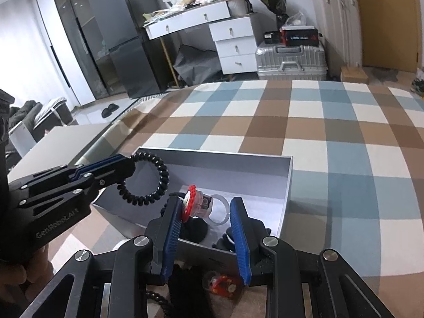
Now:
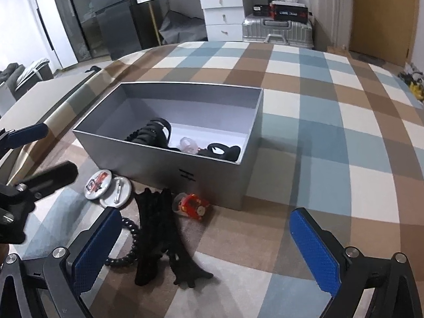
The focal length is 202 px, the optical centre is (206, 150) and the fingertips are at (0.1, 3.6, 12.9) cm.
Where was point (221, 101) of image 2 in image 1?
[250, 170]
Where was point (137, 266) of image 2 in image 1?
out of view
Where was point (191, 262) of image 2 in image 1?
out of view
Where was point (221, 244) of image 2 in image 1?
[253, 317]
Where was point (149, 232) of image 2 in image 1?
[180, 309]
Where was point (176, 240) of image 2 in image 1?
[208, 317]
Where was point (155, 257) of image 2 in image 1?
out of view
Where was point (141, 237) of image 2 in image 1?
[172, 313]
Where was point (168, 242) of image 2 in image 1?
out of view
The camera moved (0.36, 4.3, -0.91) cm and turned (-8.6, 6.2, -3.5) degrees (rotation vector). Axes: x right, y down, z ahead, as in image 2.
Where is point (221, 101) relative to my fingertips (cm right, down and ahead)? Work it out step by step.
Same point in image 1: (250, 170)
Lens distortion: small
With the camera's turn undone = (250, 170) rotated by (8.6, -6.2, 3.5) degrees = (227, 141)
Disparity in y = 141 - 101 = 40 px
Pixels from centre = 141 - 150 = -9 px
Depth = (focal length * move down - pixels from centre * move ahead) / disparity = (202 * 4.3 - (-9) * (-0.91)) / 40 = (868.6 - 8.19) / 40 = 860.41 / 40 = 21.5 cm
Right of the camera = (x - centre x) * depth / focal length = (221 - 206) * 21.5 / 202 = 1.6 cm
Down from the camera = (y - centre y) * depth / focal length = (101 - 150) * 21.5 / 202 = -5.2 cm
Offset = (right, down, depth) - fingertips = (1.6, -5.2, 21.5) - (0.1, 3.6, 12.9) = (1.5, -8.8, 8.6) cm
Between the fingers? no
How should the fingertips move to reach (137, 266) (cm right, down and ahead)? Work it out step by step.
Same point in image 1: out of view, so can't triangulate
Estimated depth ~ 13.5 cm
Right of the camera ~ -5.5 cm
Down from the camera ~ 9.3 cm
Offset = (right, down, depth) - fingertips = (-5.5, 9.3, 13.5) - (0.1, 3.6, 12.9) = (-5.6, 5.7, 0.6) cm
Between the fingers? no
